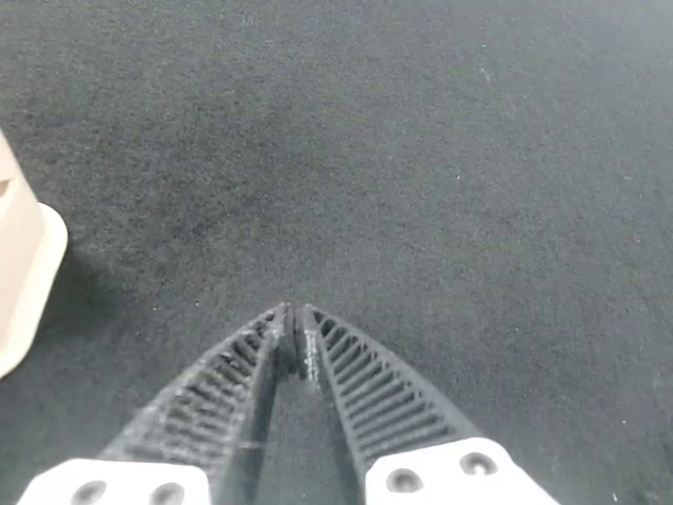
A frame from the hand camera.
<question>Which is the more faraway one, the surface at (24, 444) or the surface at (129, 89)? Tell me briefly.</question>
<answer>The surface at (129, 89) sits farther back.</answer>
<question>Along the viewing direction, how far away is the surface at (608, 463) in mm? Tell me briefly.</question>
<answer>Roughly 179 mm.</answer>
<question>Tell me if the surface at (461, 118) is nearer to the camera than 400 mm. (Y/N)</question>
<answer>Y</answer>
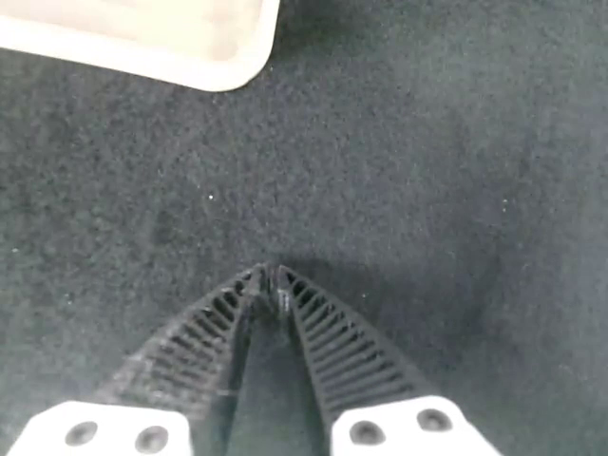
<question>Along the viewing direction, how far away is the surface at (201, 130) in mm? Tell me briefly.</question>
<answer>Roughly 124 mm.</answer>
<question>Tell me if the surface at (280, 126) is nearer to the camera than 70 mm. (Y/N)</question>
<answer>N</answer>
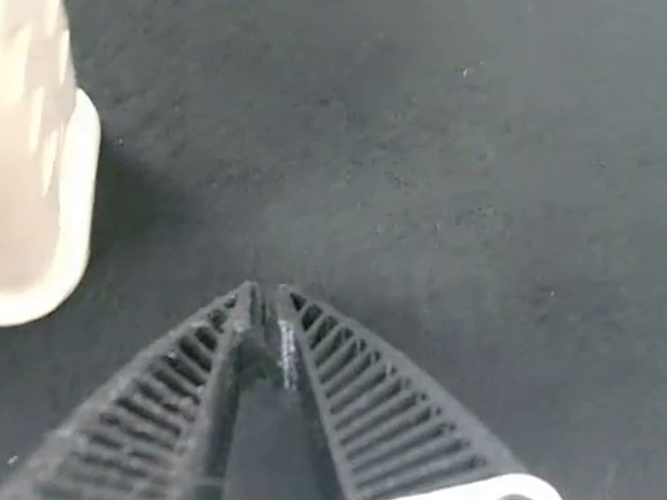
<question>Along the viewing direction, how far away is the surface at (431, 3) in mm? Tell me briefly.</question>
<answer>Roughly 215 mm.</answer>
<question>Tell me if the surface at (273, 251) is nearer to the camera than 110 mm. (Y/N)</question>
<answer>N</answer>
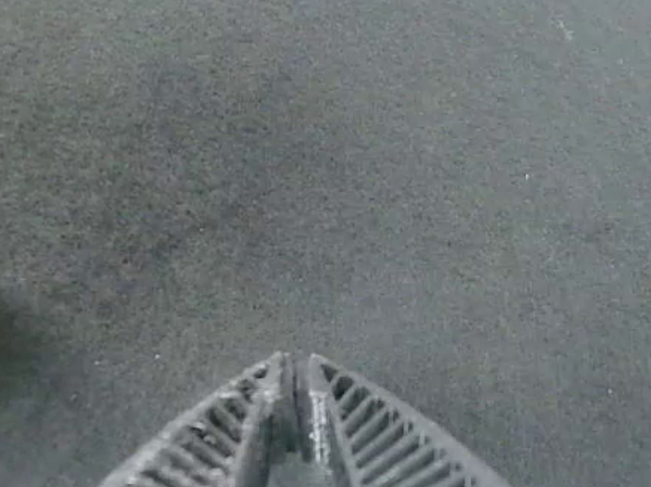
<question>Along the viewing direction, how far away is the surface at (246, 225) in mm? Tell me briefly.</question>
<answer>Roughly 194 mm.</answer>
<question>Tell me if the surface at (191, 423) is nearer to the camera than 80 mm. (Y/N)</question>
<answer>N</answer>
